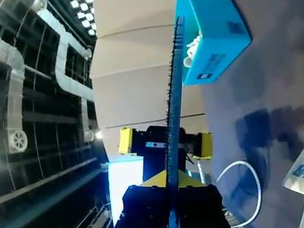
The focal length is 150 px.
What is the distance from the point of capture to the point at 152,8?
179.0cm

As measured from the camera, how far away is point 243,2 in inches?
10.49

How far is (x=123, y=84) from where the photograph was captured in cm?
182.8

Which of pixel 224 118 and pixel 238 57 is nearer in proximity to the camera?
pixel 238 57

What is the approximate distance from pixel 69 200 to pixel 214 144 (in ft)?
18.517

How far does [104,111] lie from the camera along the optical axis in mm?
1902

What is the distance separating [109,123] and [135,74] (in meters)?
0.705

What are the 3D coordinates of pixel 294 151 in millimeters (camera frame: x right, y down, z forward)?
(284, 78, 194)

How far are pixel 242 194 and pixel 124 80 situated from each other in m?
1.703

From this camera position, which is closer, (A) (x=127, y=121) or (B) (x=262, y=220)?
(B) (x=262, y=220)

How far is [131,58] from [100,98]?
2.085ft

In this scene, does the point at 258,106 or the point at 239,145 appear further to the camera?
the point at 239,145

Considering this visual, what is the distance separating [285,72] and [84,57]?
706.7 cm

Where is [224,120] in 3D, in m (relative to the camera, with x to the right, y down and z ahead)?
(0.299, 0.026, 0.564)

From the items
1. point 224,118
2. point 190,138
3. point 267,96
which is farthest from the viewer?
point 224,118

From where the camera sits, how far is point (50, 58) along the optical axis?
4033 mm

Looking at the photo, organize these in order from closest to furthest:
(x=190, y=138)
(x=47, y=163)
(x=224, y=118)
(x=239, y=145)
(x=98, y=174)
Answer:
(x=190, y=138) < (x=239, y=145) < (x=224, y=118) < (x=47, y=163) < (x=98, y=174)

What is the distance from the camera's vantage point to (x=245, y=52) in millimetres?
333

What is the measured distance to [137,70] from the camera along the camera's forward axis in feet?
5.871

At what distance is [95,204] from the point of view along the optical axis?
18.260 ft

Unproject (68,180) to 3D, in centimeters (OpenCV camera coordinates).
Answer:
(-311.0, 235.4, 442.6)

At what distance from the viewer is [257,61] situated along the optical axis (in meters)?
0.292

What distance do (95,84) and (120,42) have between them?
0.689m
